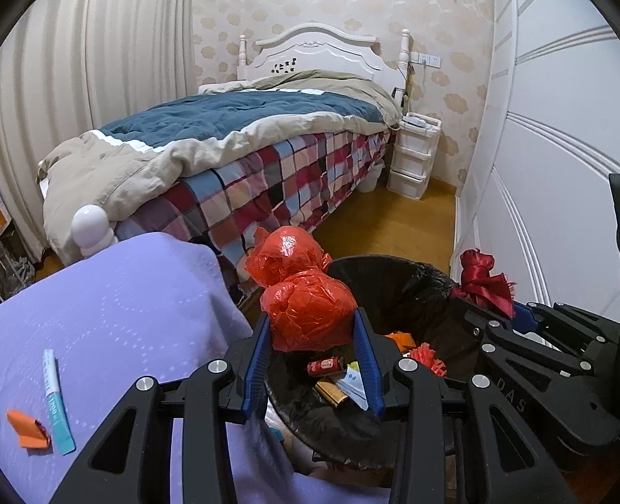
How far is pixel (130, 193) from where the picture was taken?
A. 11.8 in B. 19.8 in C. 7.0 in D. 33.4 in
A.

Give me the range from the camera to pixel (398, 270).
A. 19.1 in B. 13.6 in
B.

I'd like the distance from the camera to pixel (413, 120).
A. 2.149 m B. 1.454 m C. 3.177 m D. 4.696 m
B.

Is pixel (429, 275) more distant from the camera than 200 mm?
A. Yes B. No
A.

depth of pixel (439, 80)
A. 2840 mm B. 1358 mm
B.

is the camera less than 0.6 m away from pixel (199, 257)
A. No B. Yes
B.

